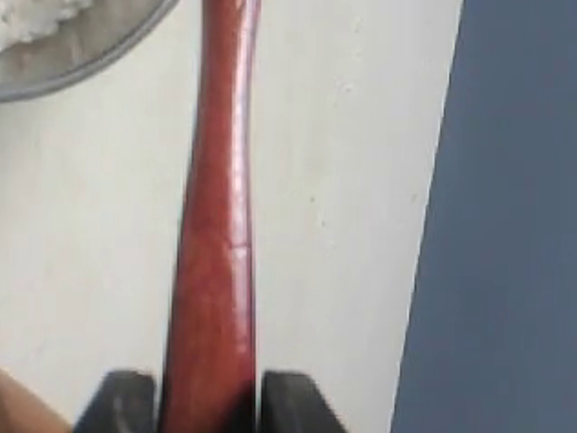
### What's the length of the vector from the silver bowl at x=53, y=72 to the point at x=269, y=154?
21.9 centimetres.

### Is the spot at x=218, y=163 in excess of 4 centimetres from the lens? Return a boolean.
True

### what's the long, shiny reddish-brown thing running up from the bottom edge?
a handle, looks like wood

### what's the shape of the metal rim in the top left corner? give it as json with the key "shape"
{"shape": "curved, like part of a circle"}

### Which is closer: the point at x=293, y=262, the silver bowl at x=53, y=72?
The silver bowl at x=53, y=72.

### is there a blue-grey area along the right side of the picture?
yes, there is

